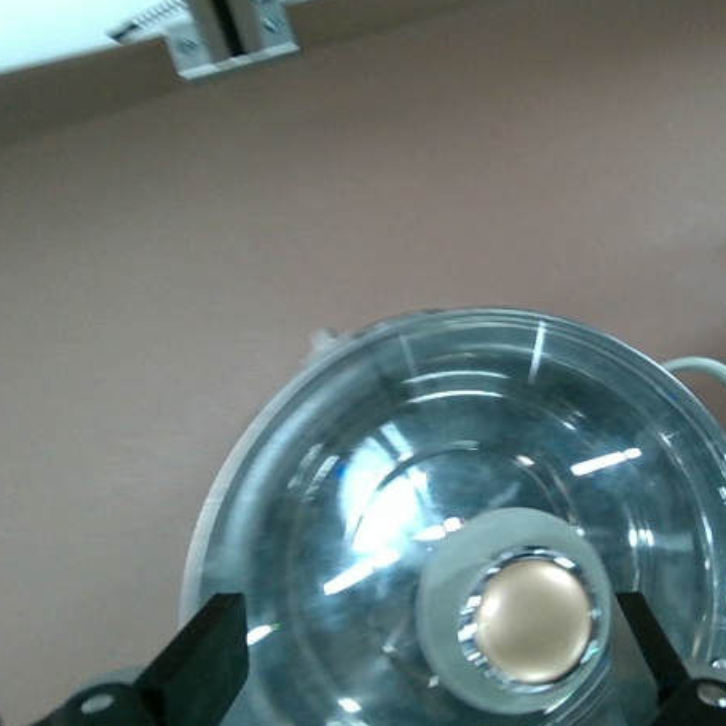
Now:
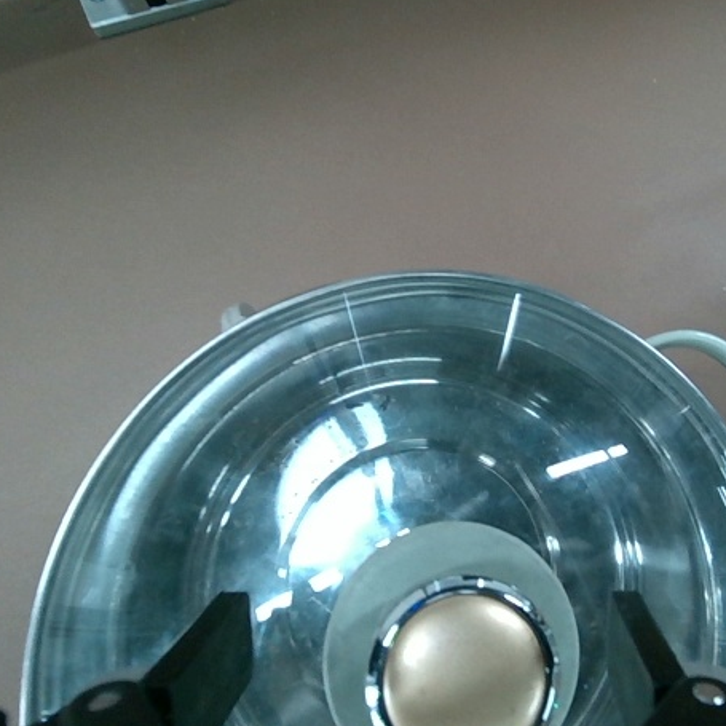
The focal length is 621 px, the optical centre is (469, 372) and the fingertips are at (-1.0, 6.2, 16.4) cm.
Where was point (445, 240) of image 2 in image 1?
[487, 267]
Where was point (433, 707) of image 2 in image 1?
[514, 638]
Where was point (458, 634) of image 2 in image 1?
[529, 588]
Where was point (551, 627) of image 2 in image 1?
[596, 583]
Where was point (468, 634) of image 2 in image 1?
[535, 588]
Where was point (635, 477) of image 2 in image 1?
[649, 476]
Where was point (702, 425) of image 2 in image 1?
[706, 434]
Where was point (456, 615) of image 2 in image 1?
[525, 575]
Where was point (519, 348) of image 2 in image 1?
[549, 365]
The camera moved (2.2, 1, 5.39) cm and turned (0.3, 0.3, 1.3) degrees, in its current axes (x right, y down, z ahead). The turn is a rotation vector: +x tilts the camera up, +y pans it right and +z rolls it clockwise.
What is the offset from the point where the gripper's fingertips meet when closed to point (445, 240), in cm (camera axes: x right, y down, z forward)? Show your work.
Same point in image 1: (487, 267)
Lens distortion: small
Corrected for the turn = (487, 267) rotated by (-0.3, -0.3, -1.3) degrees = (481, 270)
Shift in x = 481 - 445 = 36 px
Pixels from centre = 481 - 469 = 12 px
Depth = (focal length × move right - pixels from centre × move ahead) / shift = (621 × 2.2 - 12 × 5.39) / 36 = (1366.2 - 64.68) / 36 = 1301.52 / 36 = 36.2 cm
Right of the camera = (x - centre x) × depth / focal length = (445 - 469) × 36.2 / 621 = -1.4 cm
Down from the camera = (y - centre y) × depth / focal length = (240 - 372) × 36.2 / 621 = -7.7 cm
From the fingertips = (right, down, depth) - fingertips = (-1.4, -7.7, 36.2) - (-1.0, 6.2, 16.4) = (-0.4, -13.9, 19.8) cm
Between the fingers? no
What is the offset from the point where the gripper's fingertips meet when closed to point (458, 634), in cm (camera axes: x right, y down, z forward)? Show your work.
Same point in image 1: (529, 588)
Lens distortion: small
Corrected for the turn = (529, 588) rotated by (-0.3, -0.3, -1.3) degrees = (531, 590)
Shift in x = 531 - 458 = 73 px
Pixels from centre = 531 - 469 = 62 px
Depth = (focal length × move right - pixels from centre × move ahead) / shift = (621 × 2.2 - 62 × 5.39) / 73 = (1366.2 - 334.18) / 73 = 1032.02 / 73 = 14.1 cm
Right of the camera = (x - centre x) × depth / focal length = (458 - 469) × 14.1 / 621 = -0.2 cm
Down from the camera = (y - centre y) × depth / focal length = (634 - 372) × 14.1 / 621 = 5.9 cm
From the fingertips = (right, down, depth) - fingertips = (-0.2, 5.9, 14.1) - (-1.0, 6.2, 16.4) = (0.8, -0.3, -2.3) cm
Between the fingers? yes
